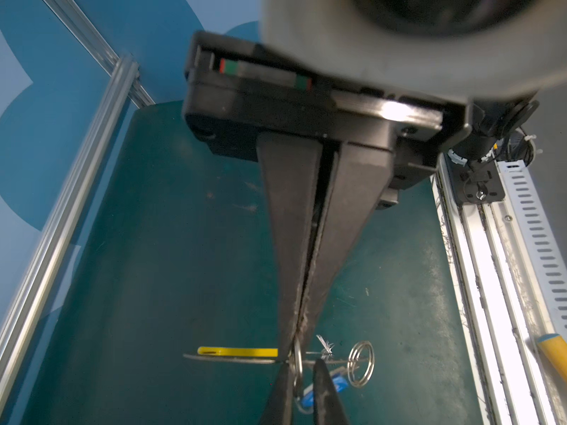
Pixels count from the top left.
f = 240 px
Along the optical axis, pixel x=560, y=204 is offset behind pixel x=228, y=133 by 24.9 cm.
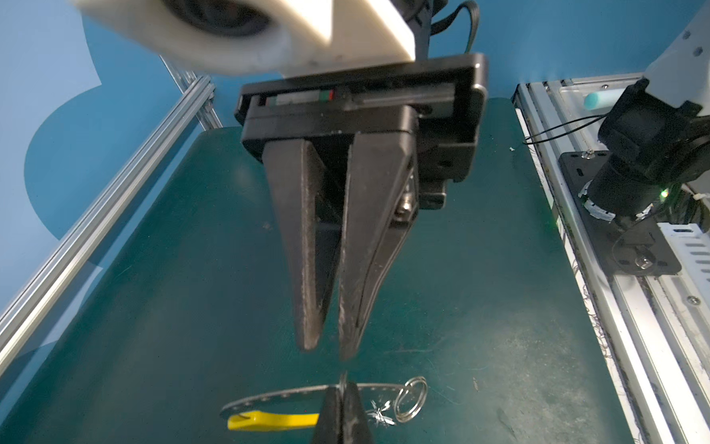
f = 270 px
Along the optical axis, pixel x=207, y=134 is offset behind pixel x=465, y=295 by 29.3 cm.
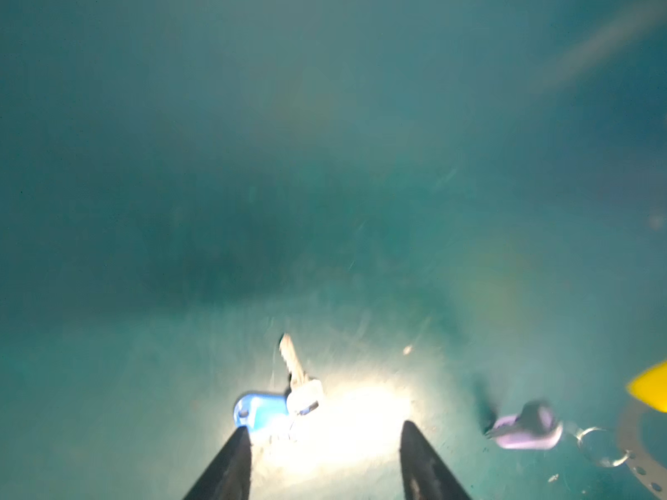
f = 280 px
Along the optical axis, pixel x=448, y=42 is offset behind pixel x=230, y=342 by 5.6 cm.
